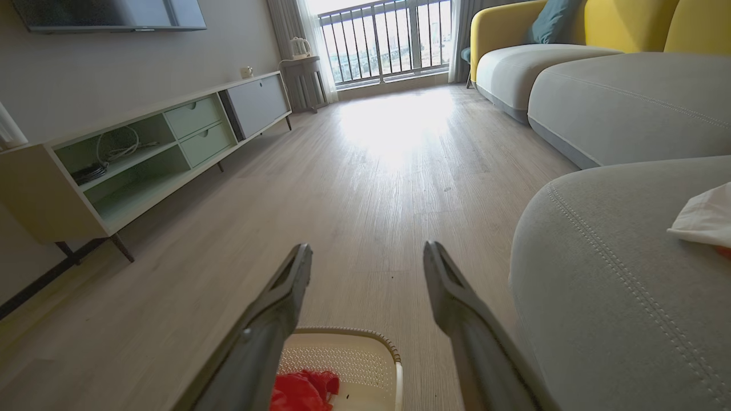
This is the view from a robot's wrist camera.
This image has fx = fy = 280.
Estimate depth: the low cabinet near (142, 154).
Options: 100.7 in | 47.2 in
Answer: 47.2 in
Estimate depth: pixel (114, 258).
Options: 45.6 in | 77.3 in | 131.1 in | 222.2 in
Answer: 45.6 in
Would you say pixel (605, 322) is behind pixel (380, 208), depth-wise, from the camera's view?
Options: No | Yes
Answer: No
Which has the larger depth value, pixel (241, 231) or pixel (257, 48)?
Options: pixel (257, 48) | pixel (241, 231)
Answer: pixel (257, 48)
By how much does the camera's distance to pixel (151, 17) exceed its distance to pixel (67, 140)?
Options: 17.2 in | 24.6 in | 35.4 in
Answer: 24.6 in
